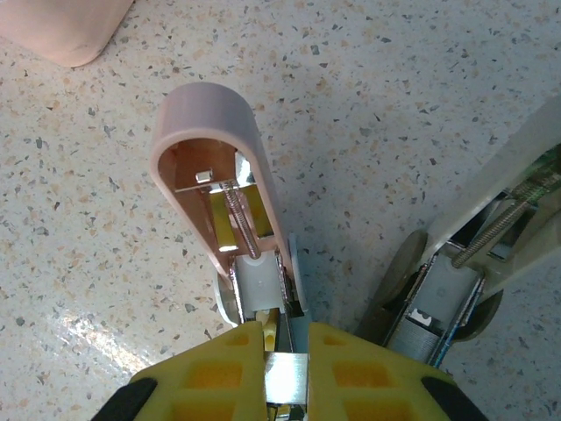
What's the range from the camera to the spot at pixel (177, 292)?
Answer: 13.1 centimeters
the spot at pixel (486, 111) further than 30 centimeters from cam
(Y/N)
Answer: N
What's the distance from my viewpoint to the spot at pixel (385, 191)?
Answer: 12.8 centimeters
So how far away from us is the spot at pixel (316, 155) in this picture?
Answer: 13.3 centimeters
Kindly provide the distance between the spot at pixel (385, 191) and the spot at pixel (486, 111).
Answer: 4.9 centimeters
Need depth of the spot at pixel (373, 260) from the camera.
Answer: 12.5 centimeters
So how far away from us is the spot at pixel (326, 191) in this picture?
Answer: 13.1 centimeters
Depth to the spot at pixel (490, 94), please.
Answer: 12.9 centimeters
